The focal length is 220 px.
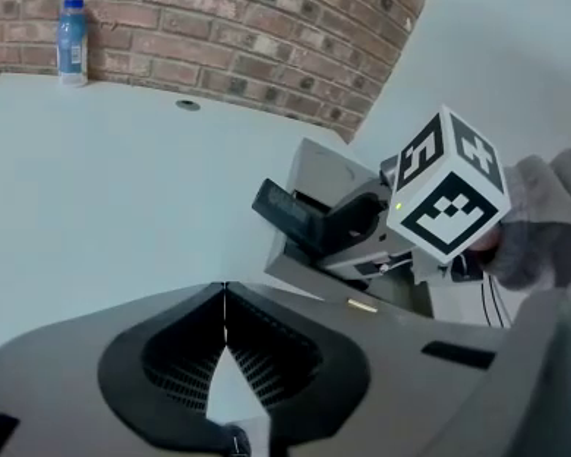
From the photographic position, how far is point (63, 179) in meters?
0.179

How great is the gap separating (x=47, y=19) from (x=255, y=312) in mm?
677

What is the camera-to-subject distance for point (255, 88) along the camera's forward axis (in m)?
0.497

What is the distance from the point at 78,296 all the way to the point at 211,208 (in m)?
0.180

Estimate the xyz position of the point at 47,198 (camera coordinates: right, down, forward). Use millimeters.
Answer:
(-263, -19, 157)

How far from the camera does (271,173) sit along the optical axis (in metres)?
0.380

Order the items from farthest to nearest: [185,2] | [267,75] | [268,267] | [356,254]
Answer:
[267,75], [185,2], [268,267], [356,254]

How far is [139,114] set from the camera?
0.318 metres

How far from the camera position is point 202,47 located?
1.208 ft

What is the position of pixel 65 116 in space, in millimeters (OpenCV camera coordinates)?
(-373, -180, 223)

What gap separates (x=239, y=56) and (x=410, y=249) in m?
0.520

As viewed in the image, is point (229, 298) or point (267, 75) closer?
point (229, 298)

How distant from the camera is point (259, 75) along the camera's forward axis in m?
0.471

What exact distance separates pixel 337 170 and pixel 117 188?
345 millimetres

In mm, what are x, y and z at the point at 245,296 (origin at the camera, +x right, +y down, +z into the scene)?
(-17, 30, 98)

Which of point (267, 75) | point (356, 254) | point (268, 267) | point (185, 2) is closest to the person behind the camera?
point (356, 254)

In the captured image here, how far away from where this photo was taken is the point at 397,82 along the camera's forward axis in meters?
0.571

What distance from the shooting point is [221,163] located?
337mm

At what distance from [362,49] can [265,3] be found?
0.299 m

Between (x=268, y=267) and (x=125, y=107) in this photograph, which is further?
(x=125, y=107)

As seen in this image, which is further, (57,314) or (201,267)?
(201,267)

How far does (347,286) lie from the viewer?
24.4 cm

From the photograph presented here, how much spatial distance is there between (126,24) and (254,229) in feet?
1.684
